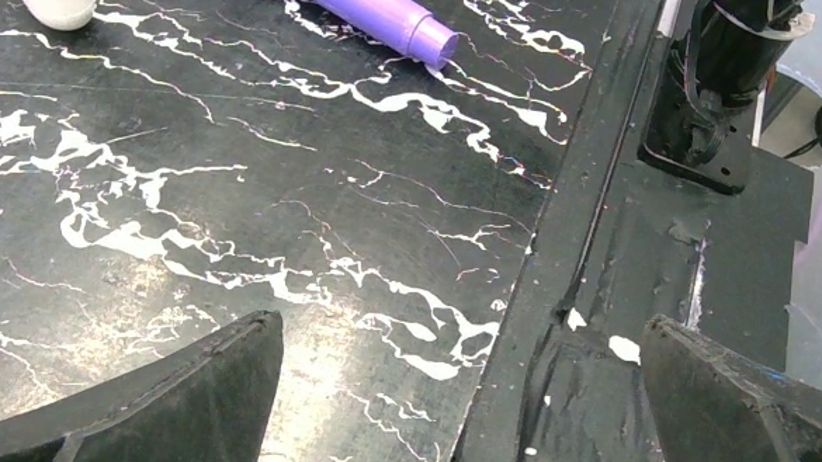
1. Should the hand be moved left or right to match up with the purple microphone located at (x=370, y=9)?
left
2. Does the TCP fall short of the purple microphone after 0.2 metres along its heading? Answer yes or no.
Yes
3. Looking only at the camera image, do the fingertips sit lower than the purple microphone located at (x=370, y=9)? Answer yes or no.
Yes
